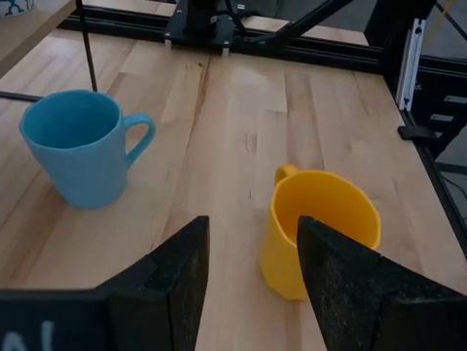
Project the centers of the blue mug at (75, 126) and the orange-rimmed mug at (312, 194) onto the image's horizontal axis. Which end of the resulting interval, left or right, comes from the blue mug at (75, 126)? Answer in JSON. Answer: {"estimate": "left"}
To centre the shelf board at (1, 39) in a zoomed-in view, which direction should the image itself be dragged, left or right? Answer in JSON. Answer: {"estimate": "right"}
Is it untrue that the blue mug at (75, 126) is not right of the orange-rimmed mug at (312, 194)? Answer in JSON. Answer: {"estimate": "no"}
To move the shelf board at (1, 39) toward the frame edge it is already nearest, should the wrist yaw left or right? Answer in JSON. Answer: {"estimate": "right"}
